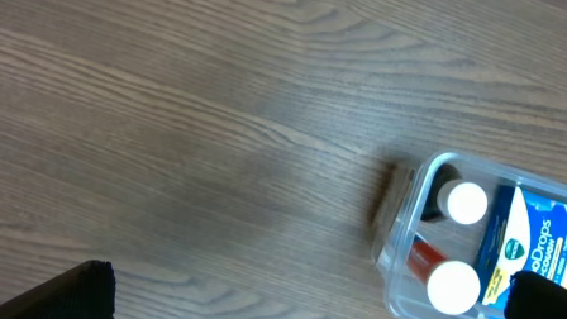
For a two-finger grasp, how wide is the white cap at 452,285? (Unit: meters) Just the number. 0.035
